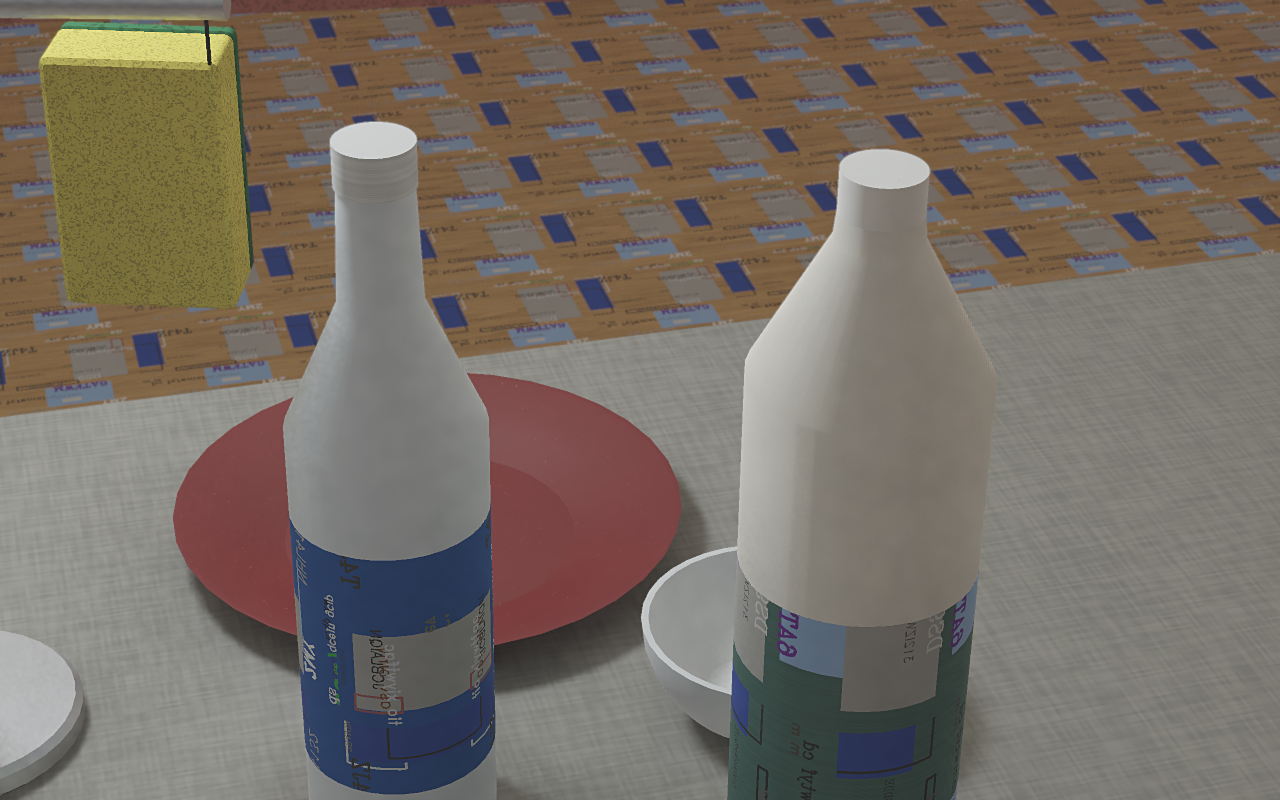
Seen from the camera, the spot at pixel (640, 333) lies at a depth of 3.07 m.
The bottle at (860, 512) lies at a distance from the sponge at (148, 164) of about 0.29 m.
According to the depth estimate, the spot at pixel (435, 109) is 3.61 m from the camera.
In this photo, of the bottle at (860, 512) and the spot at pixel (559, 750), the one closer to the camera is the bottle at (860, 512).
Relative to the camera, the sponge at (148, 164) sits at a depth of 0.93 m.
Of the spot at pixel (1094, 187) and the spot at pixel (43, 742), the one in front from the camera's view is the spot at pixel (43, 742).
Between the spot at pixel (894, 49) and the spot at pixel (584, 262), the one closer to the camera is the spot at pixel (584, 262).
